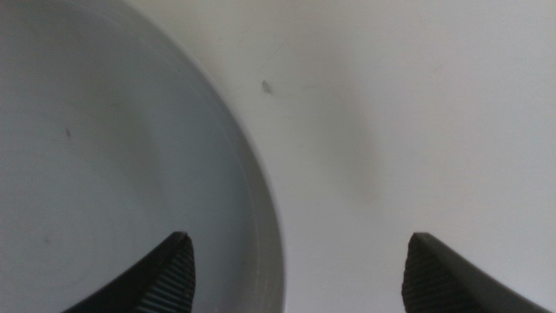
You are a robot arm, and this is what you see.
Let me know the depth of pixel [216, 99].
0.131 meters
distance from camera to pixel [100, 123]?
0.137 meters
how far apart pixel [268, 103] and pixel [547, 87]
0.086 meters
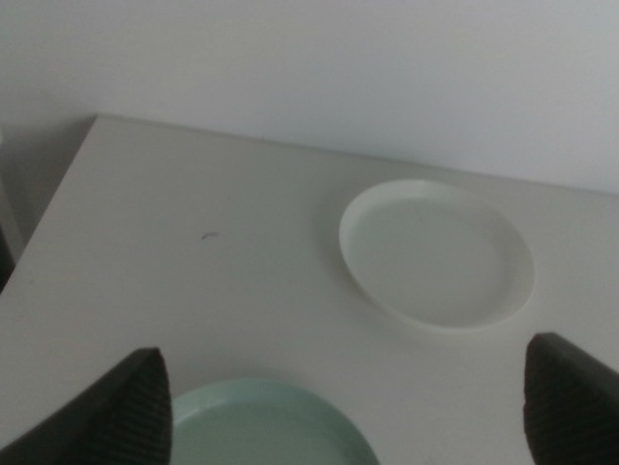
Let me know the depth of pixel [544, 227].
0.639 meters
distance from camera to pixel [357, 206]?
0.600 meters
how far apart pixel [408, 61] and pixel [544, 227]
0.239 meters
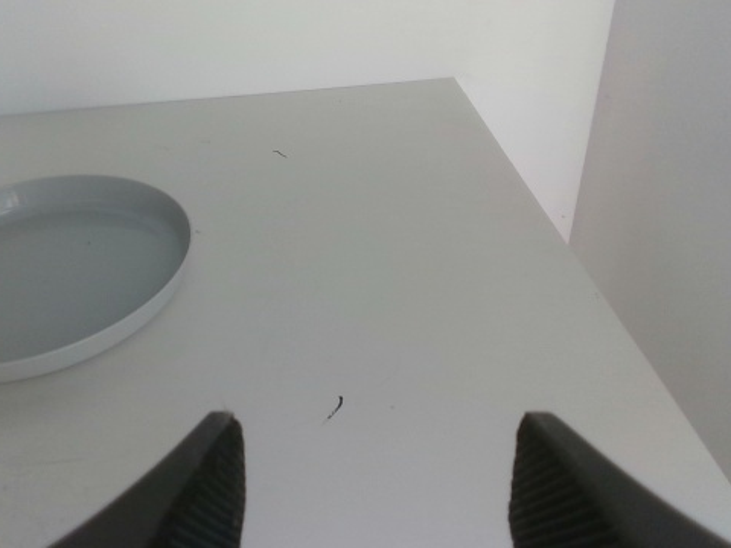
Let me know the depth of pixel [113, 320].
0.377 meters
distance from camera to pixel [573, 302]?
0.388 meters
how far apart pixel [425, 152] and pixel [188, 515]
0.469 meters
